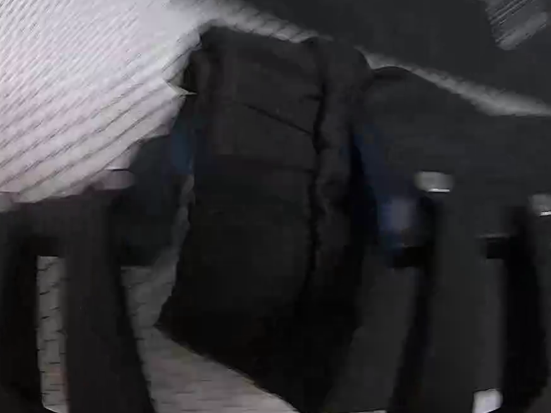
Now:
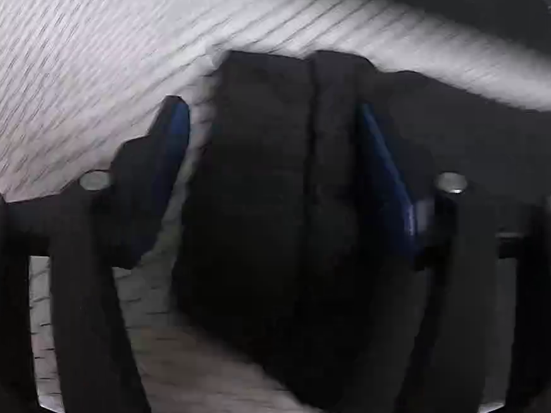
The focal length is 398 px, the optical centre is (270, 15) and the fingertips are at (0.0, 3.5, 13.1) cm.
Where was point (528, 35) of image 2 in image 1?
[477, 70]
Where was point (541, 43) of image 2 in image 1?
[491, 78]
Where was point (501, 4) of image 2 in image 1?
[449, 40]
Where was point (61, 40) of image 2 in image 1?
[35, 71]
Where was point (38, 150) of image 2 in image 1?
[16, 171]
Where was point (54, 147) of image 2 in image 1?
[31, 168]
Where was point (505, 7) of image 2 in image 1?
[452, 42]
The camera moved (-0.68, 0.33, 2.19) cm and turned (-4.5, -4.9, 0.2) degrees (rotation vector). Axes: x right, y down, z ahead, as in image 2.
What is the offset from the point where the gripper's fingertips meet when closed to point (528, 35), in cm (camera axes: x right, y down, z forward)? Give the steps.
In image 1: (477, 70)
Lens distortion: too large to triangulate
Estimated depth ≈ 22.2 cm
Right of the camera ≈ 17.1 cm
Down from the camera ≈ 1.4 cm
Offset = (right, down, depth) - fingertips = (17.1, 1.4, 22.2) - (0.0, 3.5, 13.1) = (17.1, -2.1, 9.1) cm
Is that point where the fingertips would close? no
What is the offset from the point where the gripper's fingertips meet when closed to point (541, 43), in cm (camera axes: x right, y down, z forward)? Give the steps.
In image 1: (491, 78)
Lens distortion: too large to triangulate
Estimated depth ≈ 21.9 cm
Right of the camera ≈ 18.1 cm
Down from the camera ≈ 1.9 cm
Offset = (right, down, depth) - fingertips = (18.1, 1.9, 21.9) - (0.0, 3.5, 13.1) = (18.1, -1.6, 8.8) cm
Is that point where the fingertips would close? no
